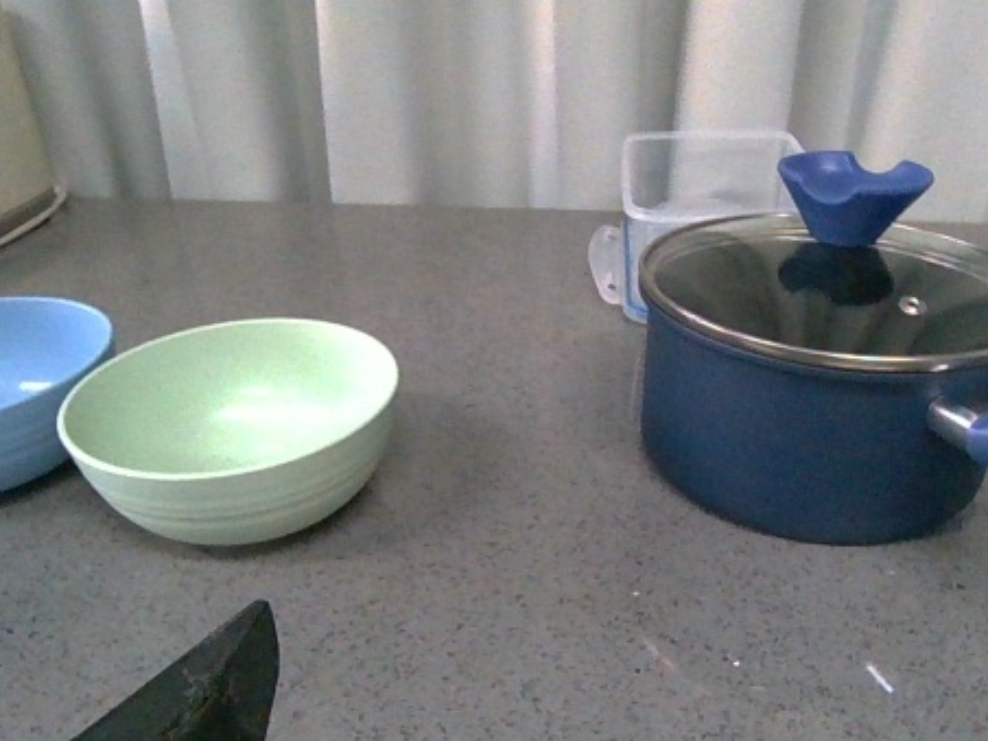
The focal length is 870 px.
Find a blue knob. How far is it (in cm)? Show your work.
Pixel: (849, 202)
Opposite edges: (794, 198), (916, 198)
Span in the image = 916 - 794 = 122 px
Real span ≈ 4.7 cm
Distance = focal length * real span / span in the image = 870 * 4.7 / 122 = 33.5 cm
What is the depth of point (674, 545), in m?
0.36
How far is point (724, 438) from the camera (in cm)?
35.7
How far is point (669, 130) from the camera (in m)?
0.76
